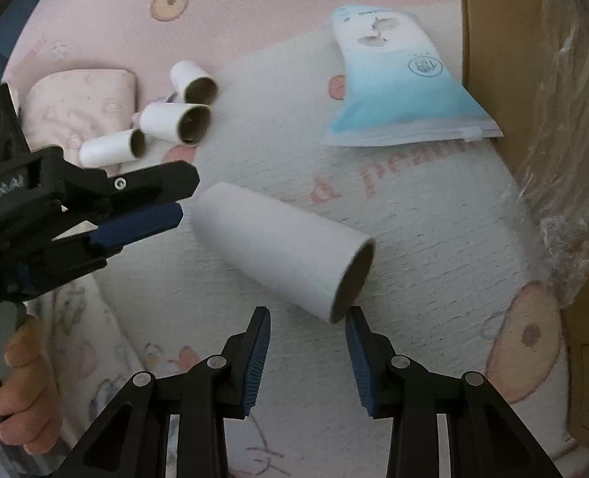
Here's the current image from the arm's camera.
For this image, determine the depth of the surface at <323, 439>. 0.120 meters
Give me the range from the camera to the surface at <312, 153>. 0.185 meters
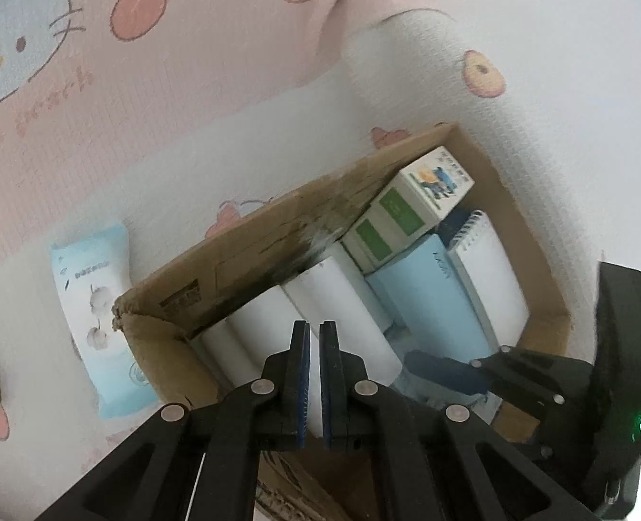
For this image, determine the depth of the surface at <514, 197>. 0.237 meters
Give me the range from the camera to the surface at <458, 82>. 0.237 meters
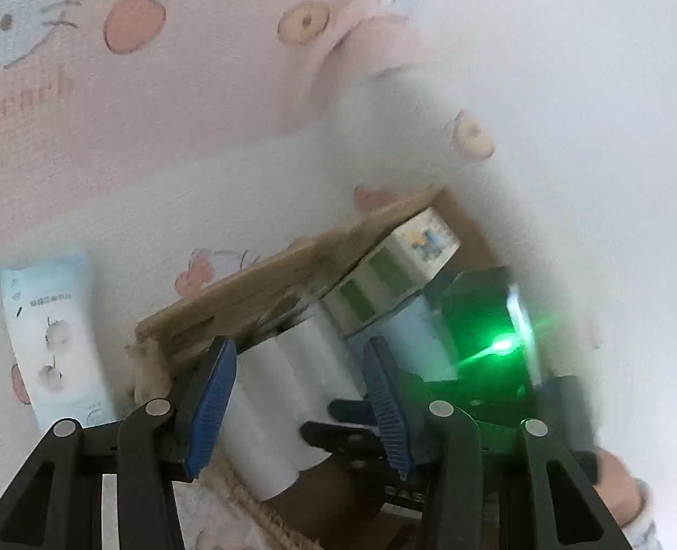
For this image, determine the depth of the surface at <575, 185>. 0.339 meters
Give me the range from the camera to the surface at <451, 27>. 0.365 meters
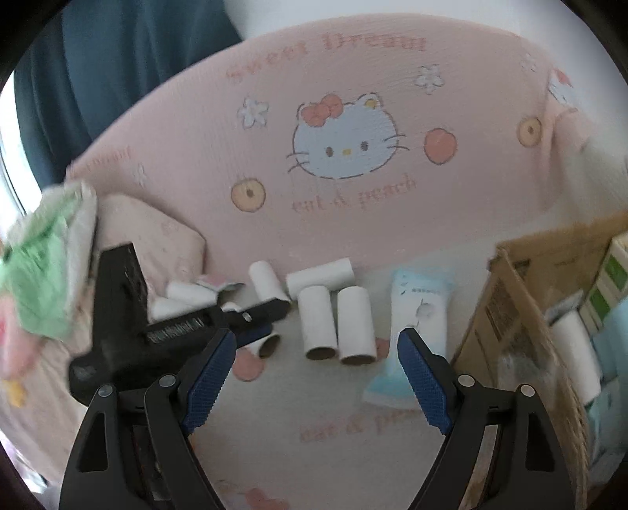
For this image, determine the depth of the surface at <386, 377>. 0.227 meters
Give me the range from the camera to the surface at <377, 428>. 0.221 meters
